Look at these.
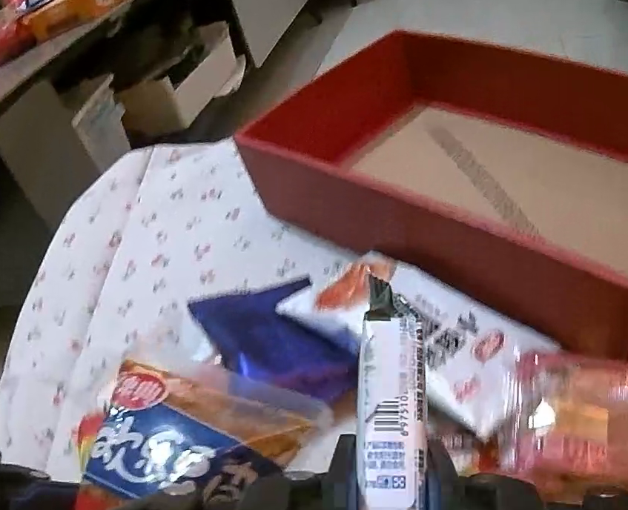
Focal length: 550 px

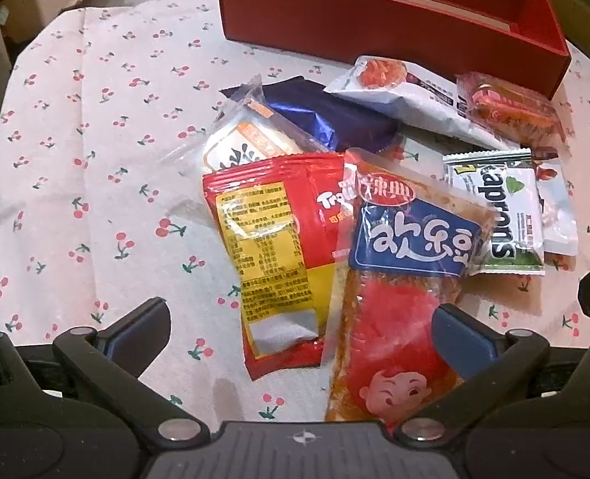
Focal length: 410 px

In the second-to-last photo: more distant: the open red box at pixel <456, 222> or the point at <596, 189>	the point at <596, 189>
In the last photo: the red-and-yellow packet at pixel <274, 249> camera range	17.5 cm
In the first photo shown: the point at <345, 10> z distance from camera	166.2 cm
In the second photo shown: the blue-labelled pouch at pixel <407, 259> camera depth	16.7 cm
